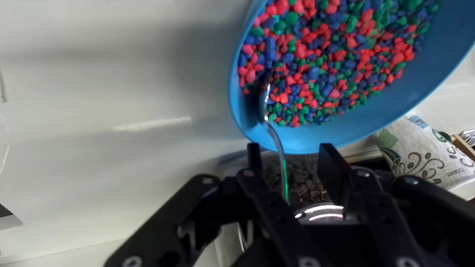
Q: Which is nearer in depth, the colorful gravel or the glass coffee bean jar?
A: Should be the colorful gravel.
